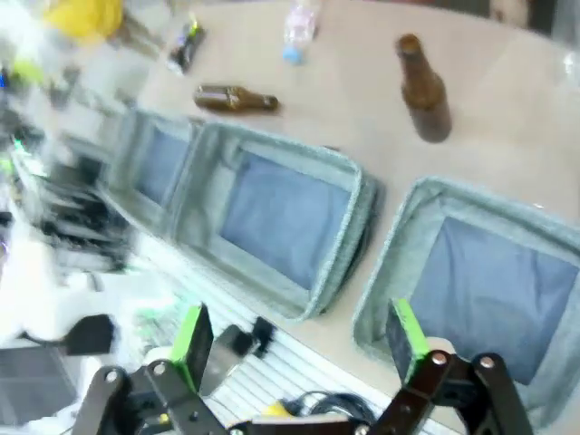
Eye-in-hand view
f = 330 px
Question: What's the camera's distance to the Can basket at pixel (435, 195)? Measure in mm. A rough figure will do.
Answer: 377 mm

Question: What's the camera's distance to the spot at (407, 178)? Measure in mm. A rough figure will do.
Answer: 431 mm

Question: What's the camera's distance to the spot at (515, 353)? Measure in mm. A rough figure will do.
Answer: 314 mm

